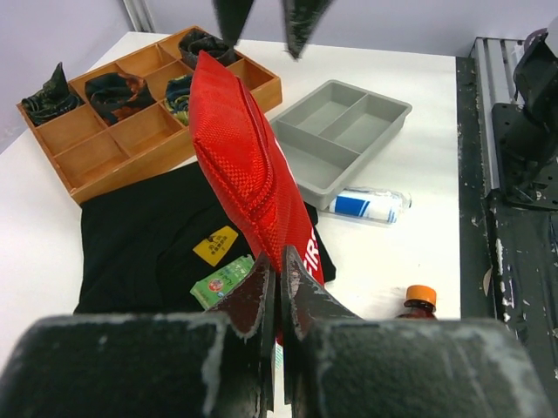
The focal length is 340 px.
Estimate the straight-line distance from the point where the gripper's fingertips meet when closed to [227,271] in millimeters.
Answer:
219

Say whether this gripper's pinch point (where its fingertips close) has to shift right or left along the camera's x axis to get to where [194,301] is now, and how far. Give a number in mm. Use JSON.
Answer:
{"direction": "left", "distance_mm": 90}

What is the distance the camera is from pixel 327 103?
0.561 m

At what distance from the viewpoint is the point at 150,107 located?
20.28 inches

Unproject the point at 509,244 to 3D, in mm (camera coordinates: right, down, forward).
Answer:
(261, 42, 390)

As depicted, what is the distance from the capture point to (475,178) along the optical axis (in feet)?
1.539

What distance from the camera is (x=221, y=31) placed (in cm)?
27.5

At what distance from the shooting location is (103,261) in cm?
38.3

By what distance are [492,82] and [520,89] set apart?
0.630 feet

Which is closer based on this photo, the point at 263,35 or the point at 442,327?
the point at 442,327

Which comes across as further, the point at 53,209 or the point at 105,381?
the point at 53,209

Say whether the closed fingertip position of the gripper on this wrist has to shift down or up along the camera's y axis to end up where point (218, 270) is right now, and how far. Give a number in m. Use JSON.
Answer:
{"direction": "down", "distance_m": 0.048}

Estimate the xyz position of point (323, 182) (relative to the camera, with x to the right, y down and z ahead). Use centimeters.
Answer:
(5.0, -3.4, 44.2)

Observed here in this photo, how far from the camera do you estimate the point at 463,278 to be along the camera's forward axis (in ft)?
1.244

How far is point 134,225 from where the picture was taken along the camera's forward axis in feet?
1.343

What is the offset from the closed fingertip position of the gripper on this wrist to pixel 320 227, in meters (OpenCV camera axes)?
(0.047, 0.005, 0.273)

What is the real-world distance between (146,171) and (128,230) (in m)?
0.104

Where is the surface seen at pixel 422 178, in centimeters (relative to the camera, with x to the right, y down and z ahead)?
(18.7, -4.1, 45.9)

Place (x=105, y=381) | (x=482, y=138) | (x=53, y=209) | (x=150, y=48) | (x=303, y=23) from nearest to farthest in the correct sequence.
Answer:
(x=105, y=381) < (x=303, y=23) < (x=53, y=209) < (x=482, y=138) < (x=150, y=48)

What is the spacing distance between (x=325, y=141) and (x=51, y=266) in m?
0.378

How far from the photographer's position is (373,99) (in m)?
0.518

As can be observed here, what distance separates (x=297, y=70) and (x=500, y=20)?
0.385 meters

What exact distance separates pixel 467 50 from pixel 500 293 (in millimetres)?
533

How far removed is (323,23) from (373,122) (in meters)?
0.317

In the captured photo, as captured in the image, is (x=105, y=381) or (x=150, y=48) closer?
(x=105, y=381)

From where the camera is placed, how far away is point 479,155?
49.3cm

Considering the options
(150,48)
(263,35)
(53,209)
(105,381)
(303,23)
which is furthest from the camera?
(263,35)
